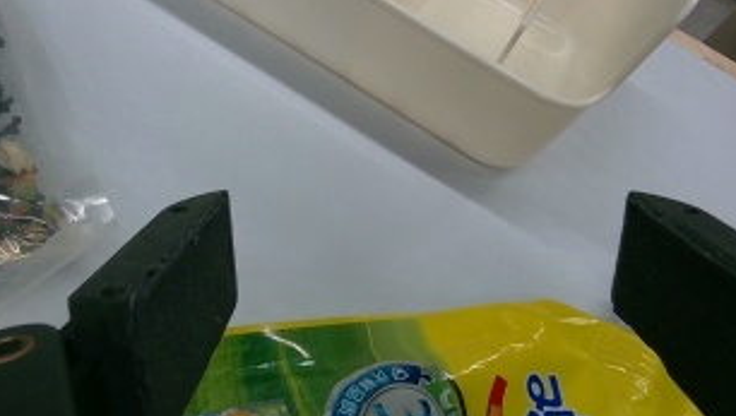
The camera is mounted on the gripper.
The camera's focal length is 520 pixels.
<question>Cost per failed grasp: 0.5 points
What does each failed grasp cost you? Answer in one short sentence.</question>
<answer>Each failed grasp costs 0.5 points.</answer>
<question>The yellow-green pouch near (450, 405) from the spot at pixel (376, 171), distance?</question>
<answer>They're about 3.6 inches apart.</answer>
<question>Which is farther away in this picture, the spot at pixel (732, 220) or the spot at pixel (239, 335)?</question>
<answer>My answer is the spot at pixel (732, 220).</answer>
<question>So how far away from us is the yellow-green pouch near (450, 405) in this picture?</question>
<answer>Approximately 5.3 inches.</answer>
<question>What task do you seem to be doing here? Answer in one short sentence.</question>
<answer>I seem to be about to grasp the packet between my gripper's jaws.</answer>
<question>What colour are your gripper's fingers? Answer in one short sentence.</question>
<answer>My gripper's fingers are black.</answer>
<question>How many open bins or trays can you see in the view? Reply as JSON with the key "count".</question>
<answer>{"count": 1}</answer>
